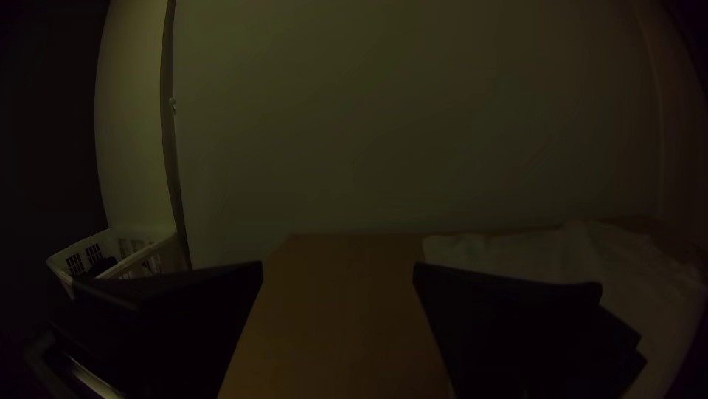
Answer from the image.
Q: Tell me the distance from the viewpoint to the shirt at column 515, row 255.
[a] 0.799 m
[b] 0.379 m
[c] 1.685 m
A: b
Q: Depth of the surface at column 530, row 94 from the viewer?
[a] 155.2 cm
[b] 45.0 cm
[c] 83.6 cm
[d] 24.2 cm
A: b
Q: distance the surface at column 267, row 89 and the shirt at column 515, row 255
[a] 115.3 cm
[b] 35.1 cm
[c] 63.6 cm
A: c
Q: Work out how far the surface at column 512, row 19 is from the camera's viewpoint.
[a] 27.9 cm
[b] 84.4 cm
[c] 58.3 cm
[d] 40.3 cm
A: d
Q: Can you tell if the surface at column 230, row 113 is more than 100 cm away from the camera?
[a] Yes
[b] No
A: b
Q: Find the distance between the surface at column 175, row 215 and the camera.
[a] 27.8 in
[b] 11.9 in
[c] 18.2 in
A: a
